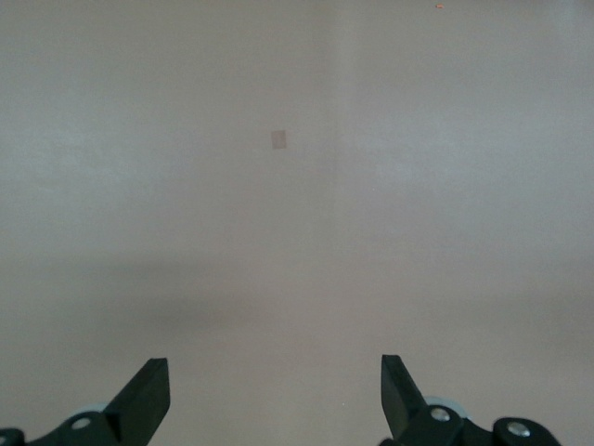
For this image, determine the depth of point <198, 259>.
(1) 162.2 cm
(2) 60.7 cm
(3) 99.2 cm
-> (2) 60.7 cm
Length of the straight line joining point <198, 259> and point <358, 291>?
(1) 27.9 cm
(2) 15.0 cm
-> (1) 27.9 cm
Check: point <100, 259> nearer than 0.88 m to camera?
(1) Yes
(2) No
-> (1) Yes
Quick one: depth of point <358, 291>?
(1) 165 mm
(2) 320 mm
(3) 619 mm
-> (3) 619 mm
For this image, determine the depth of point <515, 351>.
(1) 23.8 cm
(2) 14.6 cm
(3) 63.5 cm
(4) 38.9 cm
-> (3) 63.5 cm
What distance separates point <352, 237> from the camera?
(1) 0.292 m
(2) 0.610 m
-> (2) 0.610 m
